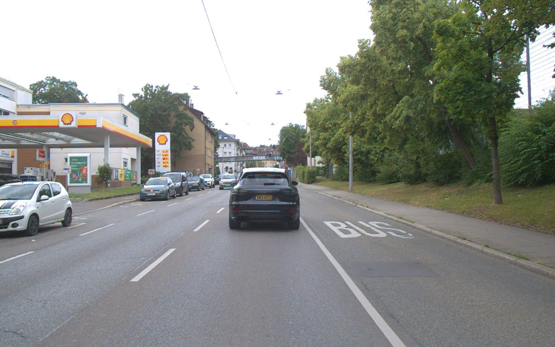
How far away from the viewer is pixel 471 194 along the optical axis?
20.1 metres

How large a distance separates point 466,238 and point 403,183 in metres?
22.8

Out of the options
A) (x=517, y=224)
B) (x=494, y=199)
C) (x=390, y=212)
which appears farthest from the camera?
(x=390, y=212)

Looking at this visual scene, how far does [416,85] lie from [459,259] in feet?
57.0

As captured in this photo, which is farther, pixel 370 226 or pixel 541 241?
pixel 370 226

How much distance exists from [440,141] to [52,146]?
134 feet

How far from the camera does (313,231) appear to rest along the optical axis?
13.1m

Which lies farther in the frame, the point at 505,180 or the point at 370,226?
the point at 505,180

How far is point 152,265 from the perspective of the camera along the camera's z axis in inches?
322

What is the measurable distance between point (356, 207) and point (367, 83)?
807 centimetres

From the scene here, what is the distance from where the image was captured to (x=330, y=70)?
4338cm

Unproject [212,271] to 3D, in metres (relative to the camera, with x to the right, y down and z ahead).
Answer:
(-1.03, 1.47, 7.72)

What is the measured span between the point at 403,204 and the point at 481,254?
12.3 m

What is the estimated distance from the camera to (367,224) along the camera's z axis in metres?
14.9

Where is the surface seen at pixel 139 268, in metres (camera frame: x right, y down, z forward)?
(-2.27, 1.49, 8.02)

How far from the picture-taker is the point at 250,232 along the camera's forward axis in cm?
1277

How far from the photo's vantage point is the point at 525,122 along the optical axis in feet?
59.9

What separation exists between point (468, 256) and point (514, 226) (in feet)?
12.9

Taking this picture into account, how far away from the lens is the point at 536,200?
15309 millimetres

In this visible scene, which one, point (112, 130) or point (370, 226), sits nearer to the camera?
point (370, 226)

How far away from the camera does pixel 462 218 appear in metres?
15.0

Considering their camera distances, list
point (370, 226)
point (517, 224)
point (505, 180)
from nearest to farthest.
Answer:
point (517, 224) < point (370, 226) < point (505, 180)

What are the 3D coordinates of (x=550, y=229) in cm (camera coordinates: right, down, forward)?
(631, 123, 1126)
